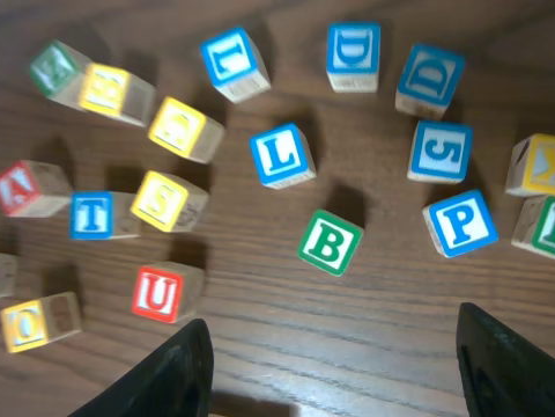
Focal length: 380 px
(1) Looking through the camera, which side of the yellow-faced cube at pixel (550, 158) does the yellow cube at pixel (170, 202) sit on, right or left?
Solution: left
(2) Which way in the image should the yellow-faced cube at pixel (550, 158) be dragged so it ends up nearer the yellow cube at pixel (170, 202), left or right?
Solution: left
